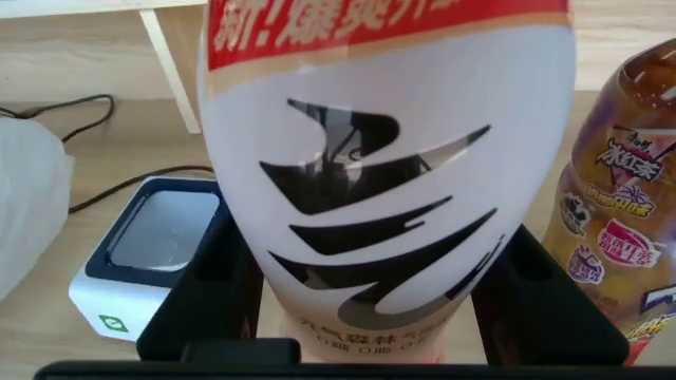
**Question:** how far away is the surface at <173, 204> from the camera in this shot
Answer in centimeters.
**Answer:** 26.2 cm

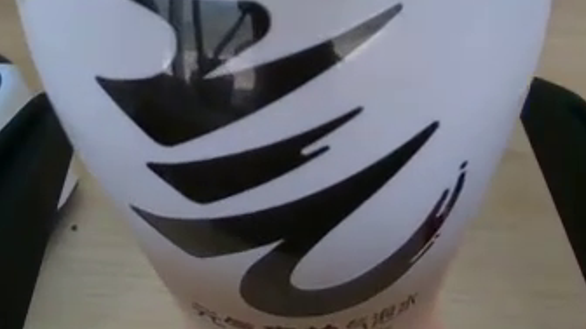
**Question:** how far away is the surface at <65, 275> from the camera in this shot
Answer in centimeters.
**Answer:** 21.8 cm

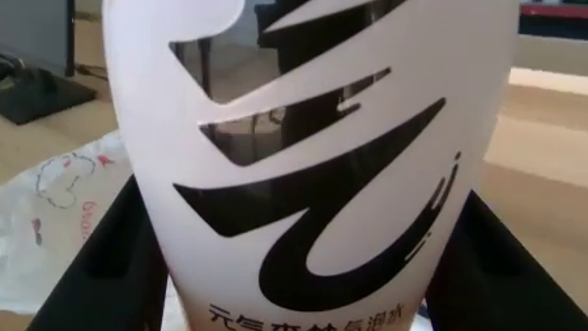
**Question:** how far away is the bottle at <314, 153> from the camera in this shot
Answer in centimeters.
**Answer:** 6.2 cm

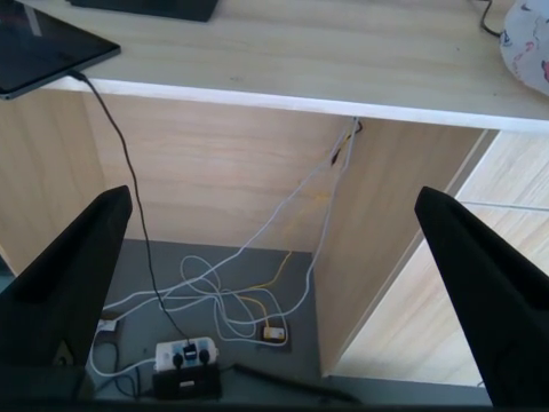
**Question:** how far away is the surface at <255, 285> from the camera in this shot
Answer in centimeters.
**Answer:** 135.6 cm

